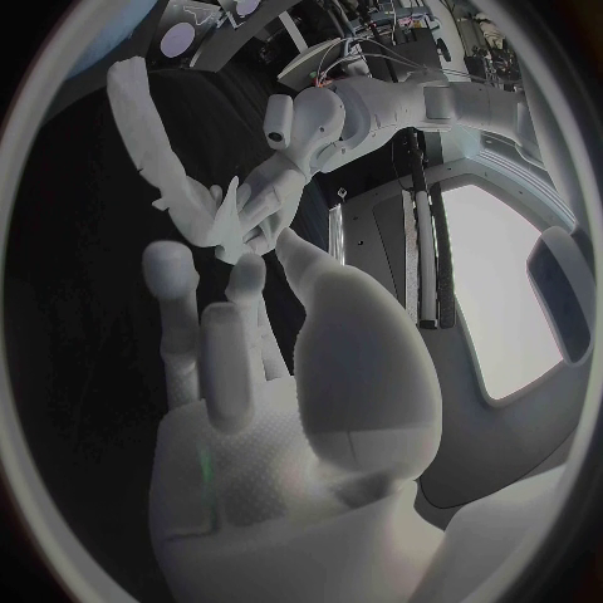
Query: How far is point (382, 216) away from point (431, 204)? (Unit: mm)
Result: 1657
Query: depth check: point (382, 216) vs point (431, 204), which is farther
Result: point (382, 216)
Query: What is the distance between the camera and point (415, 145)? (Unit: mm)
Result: 426
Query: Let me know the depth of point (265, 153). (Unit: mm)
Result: 1131
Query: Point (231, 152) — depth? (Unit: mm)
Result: 817
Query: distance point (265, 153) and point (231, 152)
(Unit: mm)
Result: 409
